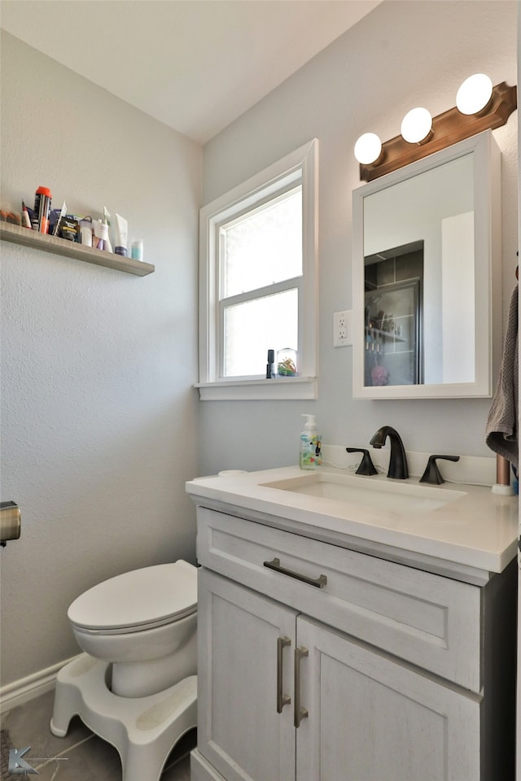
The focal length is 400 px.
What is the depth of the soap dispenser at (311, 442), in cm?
140.4
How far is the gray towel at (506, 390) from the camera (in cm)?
81.6
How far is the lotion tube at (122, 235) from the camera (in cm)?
174.7
